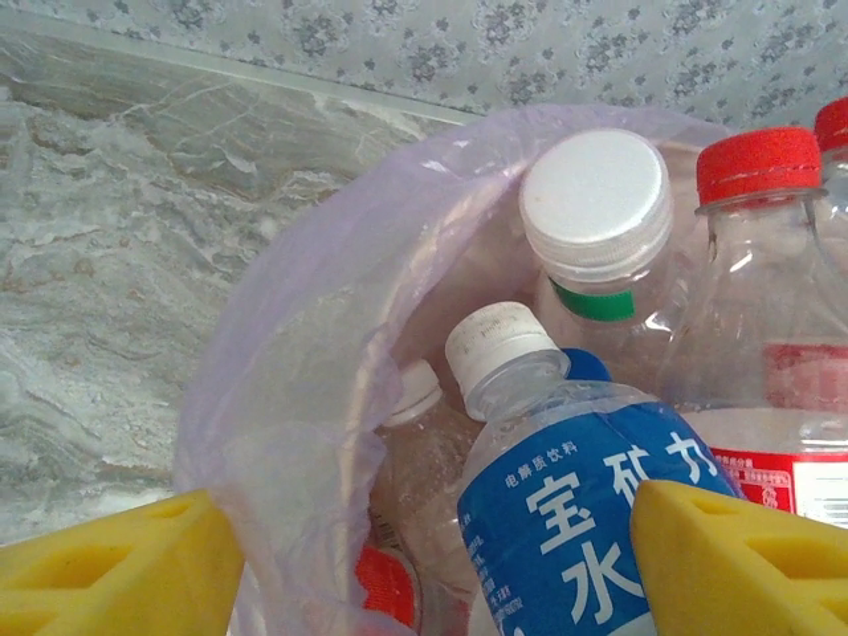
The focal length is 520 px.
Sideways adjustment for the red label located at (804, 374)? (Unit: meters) 0.091 m right
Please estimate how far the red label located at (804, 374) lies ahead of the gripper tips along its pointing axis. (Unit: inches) 1.6 in
